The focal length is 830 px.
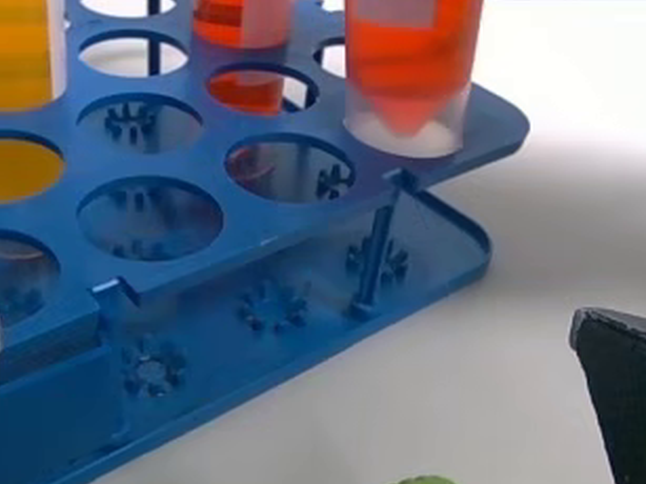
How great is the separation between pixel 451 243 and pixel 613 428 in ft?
0.456

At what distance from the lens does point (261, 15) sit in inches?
8.75

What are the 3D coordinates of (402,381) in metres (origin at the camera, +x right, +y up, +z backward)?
(0.018, -0.032, -0.195)

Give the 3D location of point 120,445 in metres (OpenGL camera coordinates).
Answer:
(-0.040, -0.041, -0.161)

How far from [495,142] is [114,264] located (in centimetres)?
9.9

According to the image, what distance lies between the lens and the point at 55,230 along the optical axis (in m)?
0.151

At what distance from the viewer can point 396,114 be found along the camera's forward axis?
187 mm

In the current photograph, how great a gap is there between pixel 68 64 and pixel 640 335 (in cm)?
16.0

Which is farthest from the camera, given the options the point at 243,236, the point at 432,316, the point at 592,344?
the point at 432,316

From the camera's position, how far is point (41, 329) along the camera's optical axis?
5.11 inches

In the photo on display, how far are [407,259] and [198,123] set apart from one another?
0.068 m

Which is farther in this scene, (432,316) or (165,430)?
(432,316)

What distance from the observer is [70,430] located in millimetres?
149

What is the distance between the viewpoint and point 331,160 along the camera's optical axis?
19.0 centimetres

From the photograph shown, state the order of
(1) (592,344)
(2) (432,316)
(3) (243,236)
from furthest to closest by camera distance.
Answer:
(2) (432,316) > (3) (243,236) > (1) (592,344)

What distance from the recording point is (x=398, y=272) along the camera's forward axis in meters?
0.220

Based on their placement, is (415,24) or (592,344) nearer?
(592,344)

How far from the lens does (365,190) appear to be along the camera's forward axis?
0.582 ft

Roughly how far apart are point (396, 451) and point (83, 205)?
0.083m

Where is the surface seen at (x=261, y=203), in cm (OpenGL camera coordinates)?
(-1.2, 0.8, -16.7)

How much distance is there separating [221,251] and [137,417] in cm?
4.2

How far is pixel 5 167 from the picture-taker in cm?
18.2
